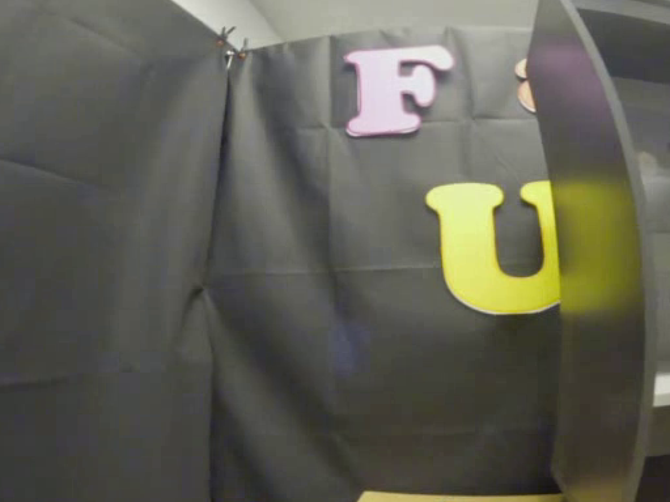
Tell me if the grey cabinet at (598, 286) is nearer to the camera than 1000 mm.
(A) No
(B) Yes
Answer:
B
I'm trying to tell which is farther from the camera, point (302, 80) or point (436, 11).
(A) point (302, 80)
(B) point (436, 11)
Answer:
B
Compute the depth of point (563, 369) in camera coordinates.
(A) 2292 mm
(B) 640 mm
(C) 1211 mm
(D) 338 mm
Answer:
B
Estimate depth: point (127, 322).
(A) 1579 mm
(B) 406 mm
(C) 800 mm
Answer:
C
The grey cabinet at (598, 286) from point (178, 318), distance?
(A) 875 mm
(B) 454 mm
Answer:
A
